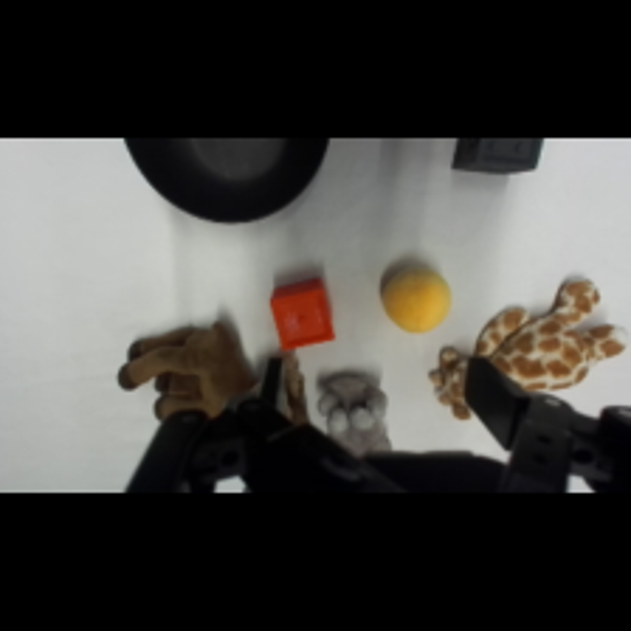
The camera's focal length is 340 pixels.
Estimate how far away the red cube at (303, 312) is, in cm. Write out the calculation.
Physical span ≈ 5.7 cm
Endpoints: (274, 320), (328, 307)
Span in the image = √((328 - 274)² + (320 - 307)²) = 56 px
Depth = focal length · physical span / span in the image = 340 · 5.7 / 56 = 34.6 cm
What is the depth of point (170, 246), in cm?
37.4
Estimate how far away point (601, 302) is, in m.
0.40
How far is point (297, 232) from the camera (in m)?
0.37
